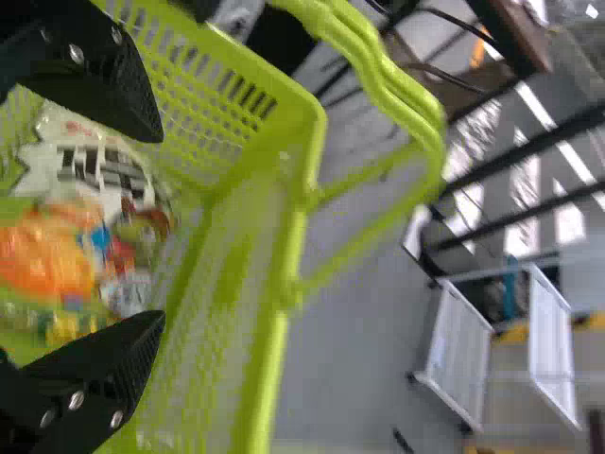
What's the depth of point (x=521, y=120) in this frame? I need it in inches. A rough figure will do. Around 150 in.
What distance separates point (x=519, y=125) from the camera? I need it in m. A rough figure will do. Around 3.73 m.
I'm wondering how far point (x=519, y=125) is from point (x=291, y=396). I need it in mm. Around 3672 mm.
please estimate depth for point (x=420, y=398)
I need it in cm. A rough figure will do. Around 156 cm.
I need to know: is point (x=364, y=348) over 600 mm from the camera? Yes.
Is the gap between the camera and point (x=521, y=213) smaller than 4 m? Yes.
